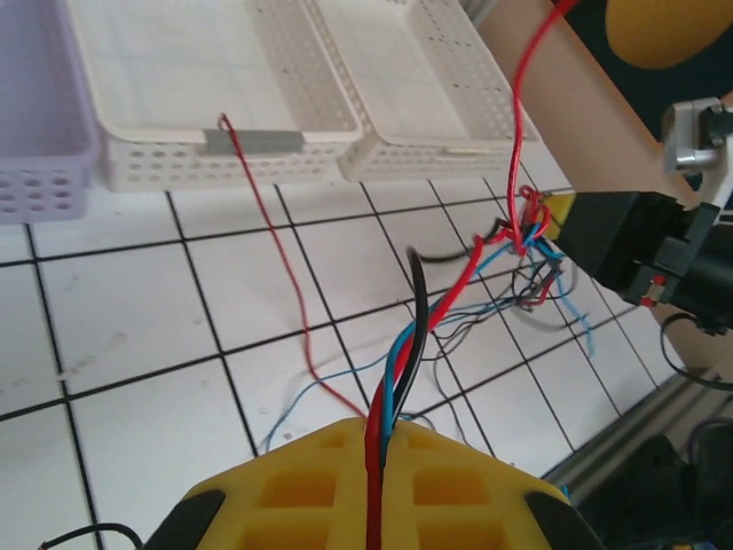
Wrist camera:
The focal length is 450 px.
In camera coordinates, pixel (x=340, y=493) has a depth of six centimetres.
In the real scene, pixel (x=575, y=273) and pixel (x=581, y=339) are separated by ten centimetres, point to point.
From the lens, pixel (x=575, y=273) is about sixty centimetres away.
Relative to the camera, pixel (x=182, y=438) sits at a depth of thirty centimetres.
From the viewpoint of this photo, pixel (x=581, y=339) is fifty-four centimetres away.
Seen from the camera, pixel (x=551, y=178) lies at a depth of sixty-nine centimetres.
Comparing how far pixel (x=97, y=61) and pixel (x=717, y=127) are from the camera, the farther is pixel (x=97, y=61).
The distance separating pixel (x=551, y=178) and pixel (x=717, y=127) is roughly forty-four centimetres.
